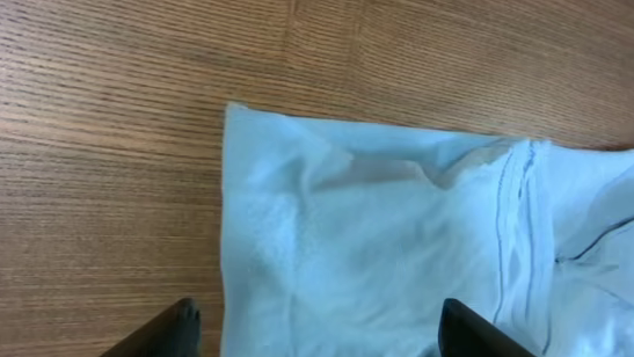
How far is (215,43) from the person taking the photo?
17.9 centimetres

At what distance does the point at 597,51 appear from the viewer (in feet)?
0.848

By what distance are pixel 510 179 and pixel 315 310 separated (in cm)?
15.1

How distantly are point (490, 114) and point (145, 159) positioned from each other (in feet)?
0.660

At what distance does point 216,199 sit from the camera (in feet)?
0.616

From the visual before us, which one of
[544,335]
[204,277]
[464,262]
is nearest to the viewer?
[204,277]

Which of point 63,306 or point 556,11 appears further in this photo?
point 556,11

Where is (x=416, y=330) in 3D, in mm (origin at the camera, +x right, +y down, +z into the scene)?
(63, 96, 234)

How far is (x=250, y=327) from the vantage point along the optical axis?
199mm

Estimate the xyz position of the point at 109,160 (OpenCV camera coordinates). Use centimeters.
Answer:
(-9.4, -0.8, 17.1)

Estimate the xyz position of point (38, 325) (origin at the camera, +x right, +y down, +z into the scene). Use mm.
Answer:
(-126, 66, 169)

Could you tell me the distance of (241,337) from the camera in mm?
199

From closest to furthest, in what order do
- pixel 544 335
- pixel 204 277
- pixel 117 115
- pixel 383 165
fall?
pixel 117 115
pixel 204 277
pixel 383 165
pixel 544 335

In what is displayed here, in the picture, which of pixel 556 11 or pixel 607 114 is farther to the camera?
pixel 607 114

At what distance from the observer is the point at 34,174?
16.2 centimetres

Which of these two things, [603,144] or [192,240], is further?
[603,144]

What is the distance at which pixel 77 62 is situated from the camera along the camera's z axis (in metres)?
0.162

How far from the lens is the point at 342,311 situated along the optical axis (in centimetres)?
21.8

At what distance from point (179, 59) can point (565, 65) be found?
0.245 meters

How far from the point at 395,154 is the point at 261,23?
0.100 m

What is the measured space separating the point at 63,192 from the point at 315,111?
123 mm

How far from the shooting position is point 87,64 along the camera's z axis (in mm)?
163

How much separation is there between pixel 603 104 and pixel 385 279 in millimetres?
206
